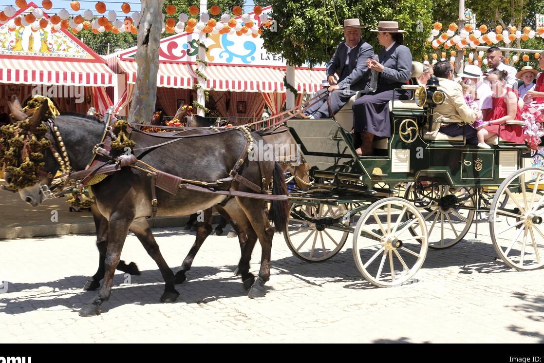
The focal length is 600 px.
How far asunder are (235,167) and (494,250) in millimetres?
4352

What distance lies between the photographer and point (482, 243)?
9.11 metres

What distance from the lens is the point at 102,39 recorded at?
56910mm

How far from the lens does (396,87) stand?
688 cm

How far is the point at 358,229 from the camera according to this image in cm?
609

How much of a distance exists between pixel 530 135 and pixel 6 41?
49.5 ft

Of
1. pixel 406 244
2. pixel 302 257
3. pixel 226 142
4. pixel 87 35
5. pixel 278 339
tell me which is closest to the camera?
pixel 278 339

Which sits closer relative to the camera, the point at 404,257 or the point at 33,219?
the point at 404,257

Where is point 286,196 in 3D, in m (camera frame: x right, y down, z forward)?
(0.15, 0.16, 6.34)

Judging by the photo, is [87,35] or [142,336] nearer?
[142,336]

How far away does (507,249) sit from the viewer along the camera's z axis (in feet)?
24.1

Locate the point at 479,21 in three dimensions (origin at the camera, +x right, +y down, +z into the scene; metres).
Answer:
(9.63, -7.39, 27.70)

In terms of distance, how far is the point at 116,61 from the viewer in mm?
18470

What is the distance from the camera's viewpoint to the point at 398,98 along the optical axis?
6.67 meters

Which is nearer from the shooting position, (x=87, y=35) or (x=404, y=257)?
(x=404, y=257)

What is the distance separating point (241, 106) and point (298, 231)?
53.9 feet

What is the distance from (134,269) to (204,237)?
0.86 meters

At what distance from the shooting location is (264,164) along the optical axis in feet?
21.1

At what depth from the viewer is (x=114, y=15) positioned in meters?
11.8

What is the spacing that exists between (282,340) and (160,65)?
50.5ft

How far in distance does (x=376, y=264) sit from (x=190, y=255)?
7.91 feet

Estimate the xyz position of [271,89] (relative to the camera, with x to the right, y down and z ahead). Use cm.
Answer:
(-2, -302, 1976)

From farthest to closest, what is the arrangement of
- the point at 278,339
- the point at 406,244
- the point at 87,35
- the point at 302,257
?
the point at 87,35
the point at 406,244
the point at 302,257
the point at 278,339
